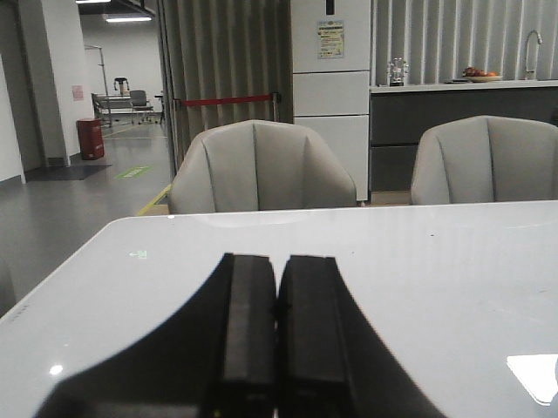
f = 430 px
From this vantage point, how far off is the spot at (432, 153)? Answer in centimeters. A rough figure will do. Digits only. -> 106
Depth estimate for the spot at (357, 331), please. Answer in centimeters. A rough figure will do. Digits only. -> 8
Let me check the distance from the spot at (19, 368) to the spot at (357, 331). Answer in centimeters. A rough figure will do. Digits only. -> 48
